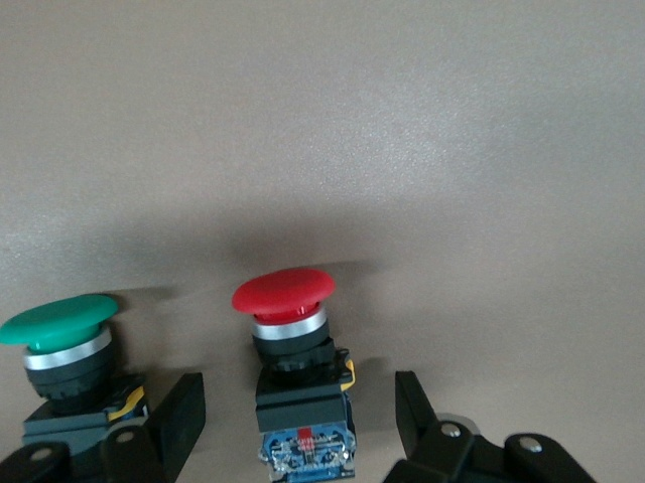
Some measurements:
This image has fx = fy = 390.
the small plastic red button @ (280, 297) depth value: 141 mm
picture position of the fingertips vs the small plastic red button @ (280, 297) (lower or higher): lower
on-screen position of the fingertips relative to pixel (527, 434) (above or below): above
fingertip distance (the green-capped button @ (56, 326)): 94 mm
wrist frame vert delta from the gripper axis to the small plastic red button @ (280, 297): up by 43 mm
